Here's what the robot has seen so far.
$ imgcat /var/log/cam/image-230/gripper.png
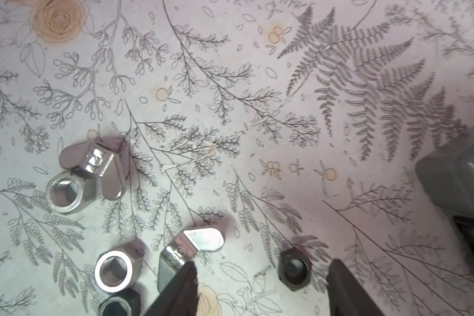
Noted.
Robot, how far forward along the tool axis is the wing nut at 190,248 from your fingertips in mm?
about 48 millimeters
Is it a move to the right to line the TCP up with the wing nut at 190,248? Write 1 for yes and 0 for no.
0
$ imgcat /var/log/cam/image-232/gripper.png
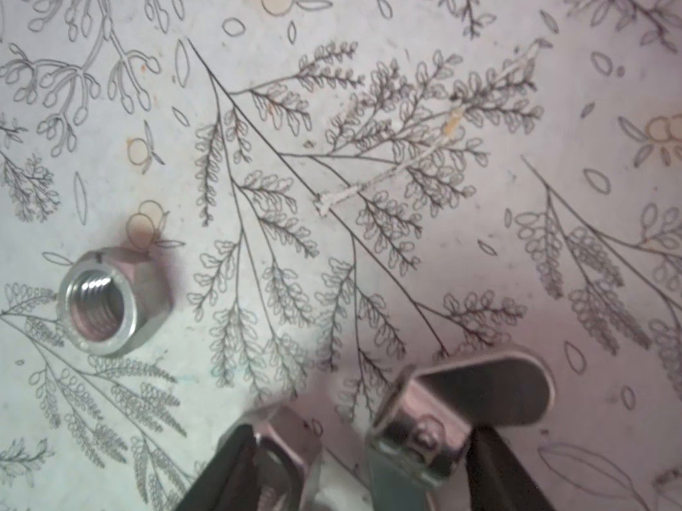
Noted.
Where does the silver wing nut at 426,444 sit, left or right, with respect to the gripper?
right
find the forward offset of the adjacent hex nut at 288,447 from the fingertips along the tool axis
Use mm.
about 6 millimeters
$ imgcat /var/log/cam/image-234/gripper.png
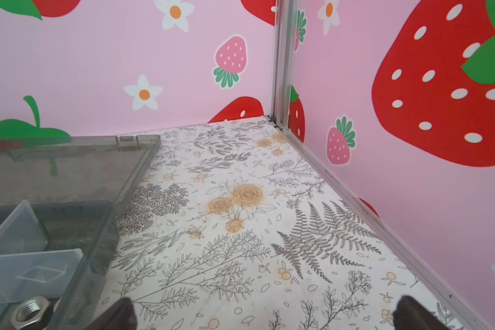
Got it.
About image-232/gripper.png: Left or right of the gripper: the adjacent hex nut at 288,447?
left
